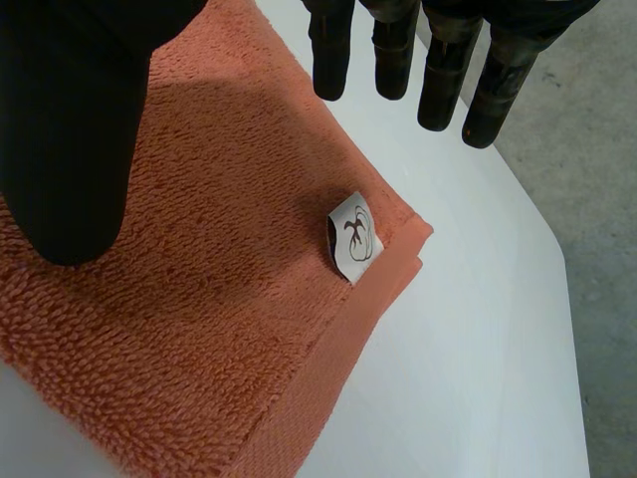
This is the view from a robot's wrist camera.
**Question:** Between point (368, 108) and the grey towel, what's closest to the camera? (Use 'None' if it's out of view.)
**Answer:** None

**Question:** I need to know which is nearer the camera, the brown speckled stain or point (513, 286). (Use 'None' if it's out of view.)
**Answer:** None

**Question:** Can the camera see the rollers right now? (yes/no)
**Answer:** no

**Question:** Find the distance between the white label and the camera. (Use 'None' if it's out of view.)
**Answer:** about 18.1 cm

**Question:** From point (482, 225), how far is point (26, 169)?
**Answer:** about 36.8 cm

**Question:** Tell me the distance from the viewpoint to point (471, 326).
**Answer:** about 26.3 cm

